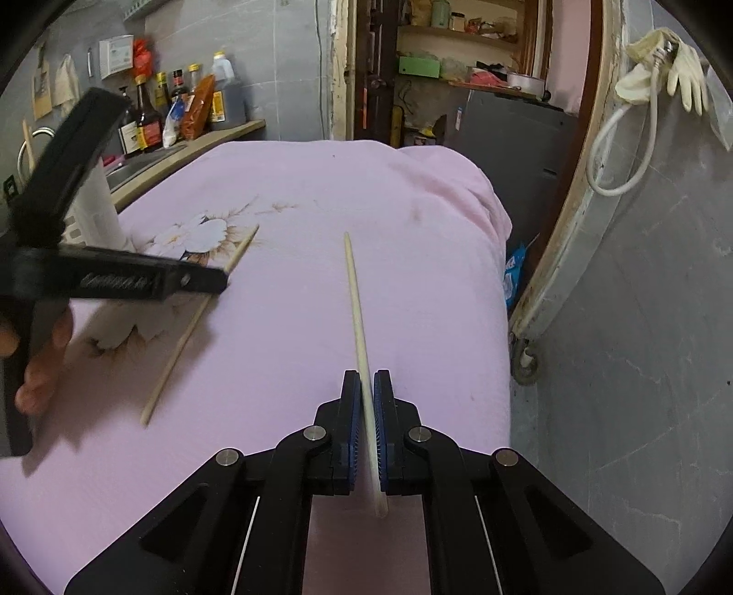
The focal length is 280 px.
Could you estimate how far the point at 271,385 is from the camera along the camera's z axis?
13.4cm

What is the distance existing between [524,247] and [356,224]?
1.091 m

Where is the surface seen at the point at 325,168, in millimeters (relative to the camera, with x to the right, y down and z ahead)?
(-47, -171, 319)

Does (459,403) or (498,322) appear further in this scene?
(498,322)

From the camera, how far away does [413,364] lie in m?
0.141

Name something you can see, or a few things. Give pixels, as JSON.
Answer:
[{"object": "grey wall", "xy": [642, 343]}]

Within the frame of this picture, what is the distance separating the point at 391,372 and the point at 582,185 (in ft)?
2.685

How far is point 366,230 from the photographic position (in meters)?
0.228

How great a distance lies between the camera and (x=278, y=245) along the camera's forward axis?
0.713ft

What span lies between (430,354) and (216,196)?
0.295 meters

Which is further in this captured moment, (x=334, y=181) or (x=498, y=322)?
(x=334, y=181)

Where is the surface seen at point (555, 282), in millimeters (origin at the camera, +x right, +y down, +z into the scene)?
(647, -80, 788)

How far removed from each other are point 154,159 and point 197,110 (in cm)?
17.6

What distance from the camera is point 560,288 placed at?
79.6 cm

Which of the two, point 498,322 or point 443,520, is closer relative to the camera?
point 443,520

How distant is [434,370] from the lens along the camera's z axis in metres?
0.138

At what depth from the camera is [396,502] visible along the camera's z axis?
0.096 meters

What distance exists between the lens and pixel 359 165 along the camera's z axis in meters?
0.320
